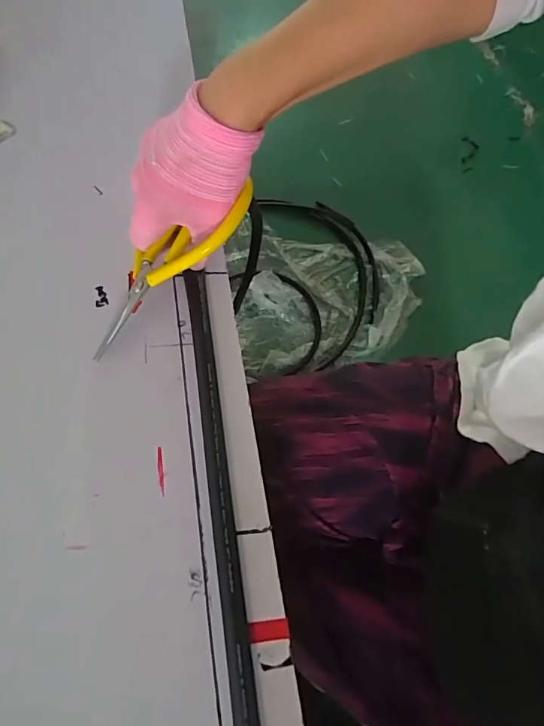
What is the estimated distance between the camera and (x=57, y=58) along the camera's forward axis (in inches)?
17.34

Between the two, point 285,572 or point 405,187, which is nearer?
point 285,572

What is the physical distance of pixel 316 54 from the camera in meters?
0.250

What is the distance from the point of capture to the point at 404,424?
42.9 centimetres

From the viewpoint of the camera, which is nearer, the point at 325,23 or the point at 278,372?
the point at 325,23

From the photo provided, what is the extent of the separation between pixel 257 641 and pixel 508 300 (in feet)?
5.204

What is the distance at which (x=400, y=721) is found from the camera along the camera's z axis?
39.3 centimetres

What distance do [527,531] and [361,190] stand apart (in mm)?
1339

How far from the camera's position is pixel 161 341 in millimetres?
328

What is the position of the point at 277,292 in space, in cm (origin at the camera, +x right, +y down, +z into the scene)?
(0.4, -17.9, 109.1)

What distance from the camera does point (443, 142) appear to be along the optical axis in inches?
57.60

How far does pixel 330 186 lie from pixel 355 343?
60.5 centimetres

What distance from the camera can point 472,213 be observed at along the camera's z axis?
1.532 metres

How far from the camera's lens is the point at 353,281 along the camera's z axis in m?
1.222

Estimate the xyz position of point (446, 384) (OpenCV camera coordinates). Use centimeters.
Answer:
(15.9, 1.4, 46.8)

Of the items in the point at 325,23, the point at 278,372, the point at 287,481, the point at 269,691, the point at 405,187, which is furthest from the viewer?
the point at 405,187

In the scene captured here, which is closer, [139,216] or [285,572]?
[139,216]

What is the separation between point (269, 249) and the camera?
118.4cm

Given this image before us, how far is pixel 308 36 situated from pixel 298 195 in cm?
125.4

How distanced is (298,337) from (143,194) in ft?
2.816

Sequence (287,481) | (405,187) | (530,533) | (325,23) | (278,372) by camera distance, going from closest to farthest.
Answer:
1. (325,23)
2. (530,533)
3. (287,481)
4. (278,372)
5. (405,187)

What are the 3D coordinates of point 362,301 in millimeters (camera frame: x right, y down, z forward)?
(218, -169, 1200)

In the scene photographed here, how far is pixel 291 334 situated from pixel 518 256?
2.983 feet
